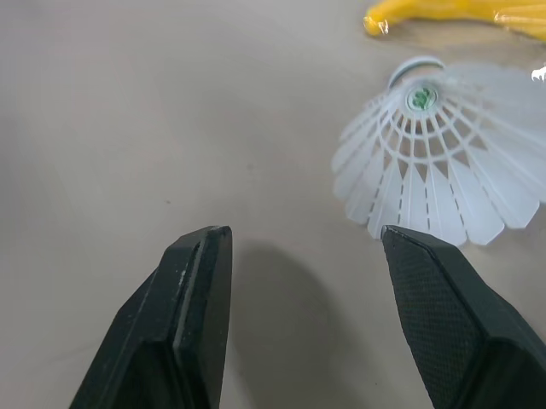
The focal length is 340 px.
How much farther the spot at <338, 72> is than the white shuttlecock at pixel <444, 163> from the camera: 3 centimetres.
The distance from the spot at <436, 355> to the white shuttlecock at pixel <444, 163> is 8 centimetres.
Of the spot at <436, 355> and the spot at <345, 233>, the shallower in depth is the spot at <436, 355>.
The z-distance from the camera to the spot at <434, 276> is 7 centimetres.
